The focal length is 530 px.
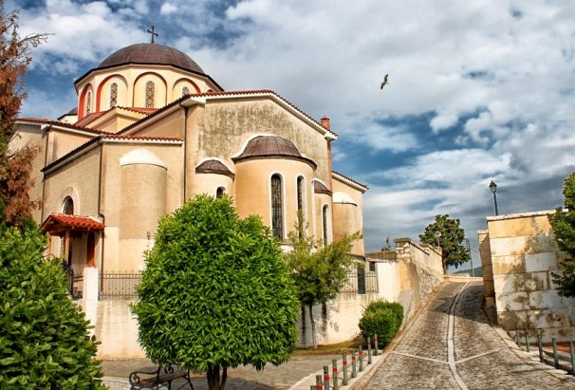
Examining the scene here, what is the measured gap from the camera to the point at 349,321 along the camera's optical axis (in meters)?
20.5

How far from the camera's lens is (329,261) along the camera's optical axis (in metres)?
18.5

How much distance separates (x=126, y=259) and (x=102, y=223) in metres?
1.73

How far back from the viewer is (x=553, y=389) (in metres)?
10.9

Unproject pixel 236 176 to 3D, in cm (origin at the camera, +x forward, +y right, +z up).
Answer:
(2346, -225, 80)

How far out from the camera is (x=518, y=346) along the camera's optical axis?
16550 millimetres

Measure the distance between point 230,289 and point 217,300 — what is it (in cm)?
30

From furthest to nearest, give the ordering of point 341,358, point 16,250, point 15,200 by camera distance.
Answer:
point 341,358, point 15,200, point 16,250

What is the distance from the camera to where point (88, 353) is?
5136mm

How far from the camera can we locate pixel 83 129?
86.9ft

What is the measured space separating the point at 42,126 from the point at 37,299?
23827 mm

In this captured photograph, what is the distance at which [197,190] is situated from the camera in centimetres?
2219

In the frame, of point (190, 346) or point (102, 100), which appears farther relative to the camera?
point (102, 100)

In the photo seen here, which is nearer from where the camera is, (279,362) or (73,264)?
(279,362)

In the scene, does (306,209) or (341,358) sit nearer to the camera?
(341,358)

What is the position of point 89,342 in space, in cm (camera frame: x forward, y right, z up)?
(524, -193, -144)

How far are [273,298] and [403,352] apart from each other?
878 centimetres

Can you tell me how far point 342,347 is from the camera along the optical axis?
61.9 ft

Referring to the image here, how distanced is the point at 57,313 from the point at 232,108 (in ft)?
65.3

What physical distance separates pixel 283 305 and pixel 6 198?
7.31 meters

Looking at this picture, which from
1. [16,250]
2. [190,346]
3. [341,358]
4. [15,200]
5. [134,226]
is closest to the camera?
[16,250]

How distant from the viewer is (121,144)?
22.1 m

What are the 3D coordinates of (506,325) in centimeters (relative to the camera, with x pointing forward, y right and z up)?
(1933, 805, -481)
